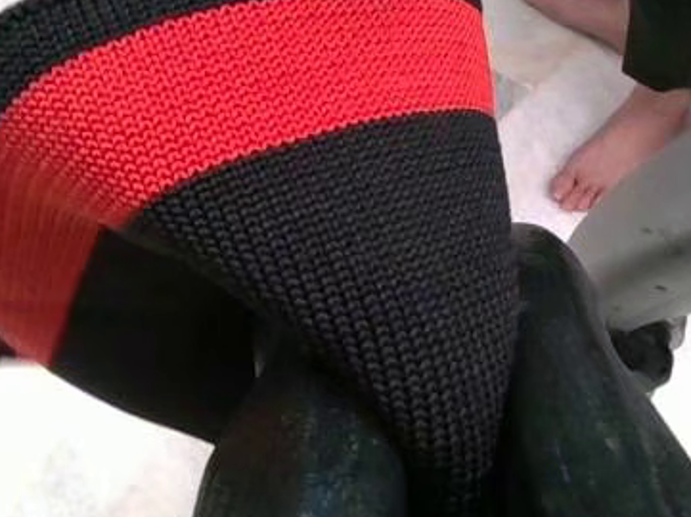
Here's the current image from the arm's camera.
Please compare pixel (355, 71) and pixel (642, 224) and say which is nearer to the camera. Return JSON.

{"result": "pixel (355, 71)"}

Please compare pixel (8, 244) and pixel (89, 357) and say which is nearer to the camera. Return JSON.

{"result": "pixel (8, 244)"}

Depth estimate for pixel (489, 192), please. Use mm. Return JSON.

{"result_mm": 72}

What depth does the camera see pixel (504, 401) at? Use mm. Return JSON.

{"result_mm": 66}

Estimate how far from the lens pixel (203, 240) is. Use mm. Return JSON.

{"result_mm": 64}

Pixel (642, 224) from pixel (89, 357), distance? Use mm. Return JSON.

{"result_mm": 339}

